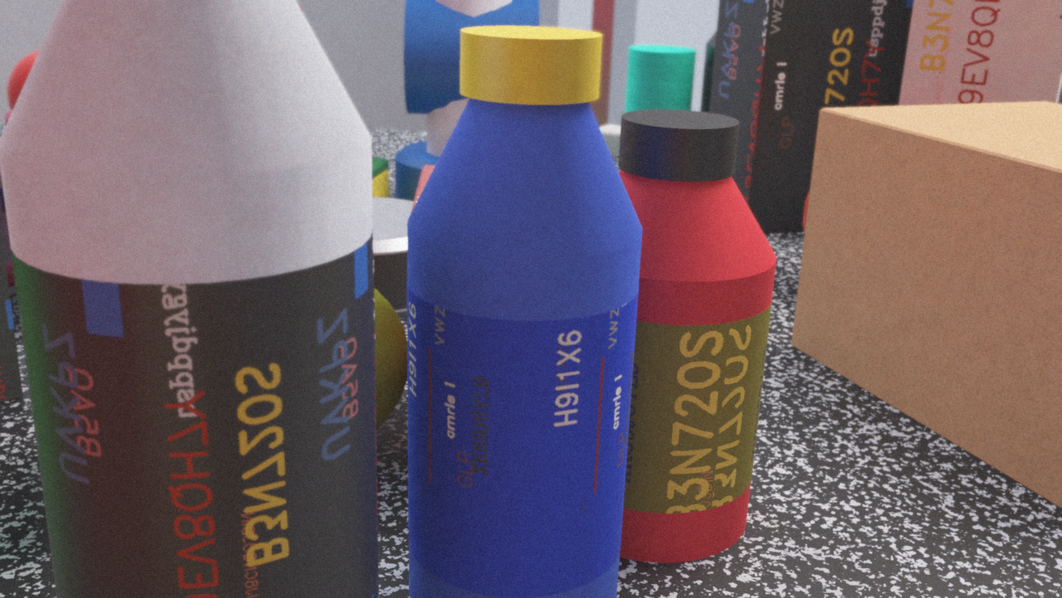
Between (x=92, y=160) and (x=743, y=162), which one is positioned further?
(x=743, y=162)

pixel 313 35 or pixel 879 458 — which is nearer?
pixel 313 35

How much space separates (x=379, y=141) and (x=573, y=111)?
24.61 inches

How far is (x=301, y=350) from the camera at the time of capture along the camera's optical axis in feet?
0.580

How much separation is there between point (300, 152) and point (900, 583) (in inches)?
7.74

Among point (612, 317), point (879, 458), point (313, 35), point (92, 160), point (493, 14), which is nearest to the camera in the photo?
point (92, 160)

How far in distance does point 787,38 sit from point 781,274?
0.133 metres

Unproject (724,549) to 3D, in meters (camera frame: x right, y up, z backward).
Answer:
(0.053, -0.068, -0.287)

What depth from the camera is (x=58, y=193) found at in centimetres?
16.1

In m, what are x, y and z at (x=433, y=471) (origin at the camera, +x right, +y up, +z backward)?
(-0.022, -0.039, -0.236)

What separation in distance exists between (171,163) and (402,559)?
5.91 inches

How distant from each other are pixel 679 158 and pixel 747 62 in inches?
13.61

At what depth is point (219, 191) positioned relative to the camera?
16.1cm

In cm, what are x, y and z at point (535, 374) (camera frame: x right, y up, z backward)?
(0.1, -1.6, -22.0)

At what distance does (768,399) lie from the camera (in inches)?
15.07

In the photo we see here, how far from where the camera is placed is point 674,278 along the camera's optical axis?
255 millimetres

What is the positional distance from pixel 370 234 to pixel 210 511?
5.6 centimetres

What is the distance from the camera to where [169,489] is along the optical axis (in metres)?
0.175

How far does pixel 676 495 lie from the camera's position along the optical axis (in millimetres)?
273

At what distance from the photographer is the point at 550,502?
231mm

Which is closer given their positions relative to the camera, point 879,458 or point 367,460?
point 367,460

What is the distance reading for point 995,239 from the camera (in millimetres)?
328

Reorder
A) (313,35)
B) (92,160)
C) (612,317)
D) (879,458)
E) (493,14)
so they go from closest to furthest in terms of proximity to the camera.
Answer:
(92,160) → (313,35) → (612,317) → (879,458) → (493,14)
